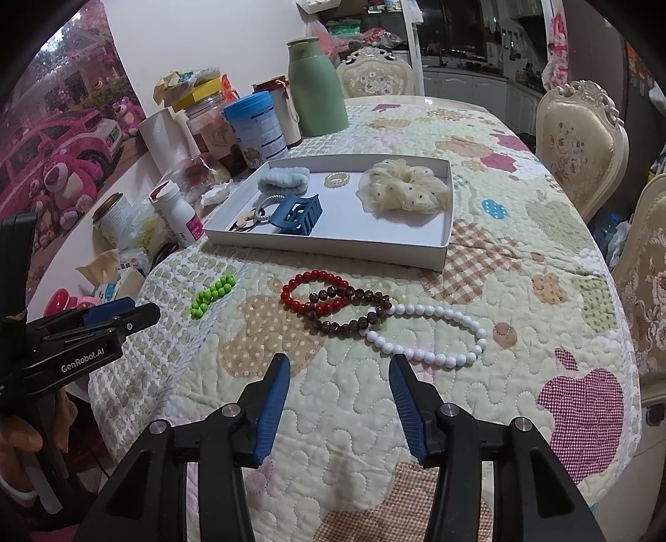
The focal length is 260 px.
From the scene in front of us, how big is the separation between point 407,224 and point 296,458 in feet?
0.915

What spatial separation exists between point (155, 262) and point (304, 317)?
33.5 centimetres

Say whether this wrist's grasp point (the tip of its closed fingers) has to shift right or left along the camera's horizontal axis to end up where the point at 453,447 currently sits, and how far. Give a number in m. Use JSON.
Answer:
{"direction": "right", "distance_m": 0.033}

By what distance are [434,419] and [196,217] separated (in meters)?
0.429

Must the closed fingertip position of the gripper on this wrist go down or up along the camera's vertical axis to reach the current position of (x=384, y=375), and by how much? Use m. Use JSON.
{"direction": "down", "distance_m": 0.029}

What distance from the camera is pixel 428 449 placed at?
2.50 inches

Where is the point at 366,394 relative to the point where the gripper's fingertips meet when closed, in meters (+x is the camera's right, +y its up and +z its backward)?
(0.024, -0.043, -0.068)

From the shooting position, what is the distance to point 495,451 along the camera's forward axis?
61 millimetres

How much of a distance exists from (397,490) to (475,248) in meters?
0.258

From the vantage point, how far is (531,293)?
21.3 cm

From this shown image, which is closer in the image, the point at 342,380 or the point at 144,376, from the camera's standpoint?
the point at 342,380

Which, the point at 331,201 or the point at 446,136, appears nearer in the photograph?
the point at 331,201

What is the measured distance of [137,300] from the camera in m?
0.332

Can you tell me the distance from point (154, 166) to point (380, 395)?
2.132 feet

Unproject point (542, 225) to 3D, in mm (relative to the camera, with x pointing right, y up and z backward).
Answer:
(289, 98, -261)

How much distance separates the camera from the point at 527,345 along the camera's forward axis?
18.5 cm

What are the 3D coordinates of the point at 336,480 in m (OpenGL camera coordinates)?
(0.001, -0.140, -0.159)

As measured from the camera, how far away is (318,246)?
284 mm

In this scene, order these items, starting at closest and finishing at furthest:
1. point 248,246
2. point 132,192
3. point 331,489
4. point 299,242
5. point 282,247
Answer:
point 331,489, point 299,242, point 282,247, point 248,246, point 132,192

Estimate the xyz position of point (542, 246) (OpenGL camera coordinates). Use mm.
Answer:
(263, 63, -242)

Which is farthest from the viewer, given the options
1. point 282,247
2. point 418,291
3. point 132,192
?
point 132,192

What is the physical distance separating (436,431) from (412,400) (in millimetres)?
17

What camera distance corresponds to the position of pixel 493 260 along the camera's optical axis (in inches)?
9.67

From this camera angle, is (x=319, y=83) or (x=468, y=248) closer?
(x=468, y=248)

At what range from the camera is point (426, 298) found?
238 mm

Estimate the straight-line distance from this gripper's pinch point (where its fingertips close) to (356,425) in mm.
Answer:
86

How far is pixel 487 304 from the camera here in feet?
0.720
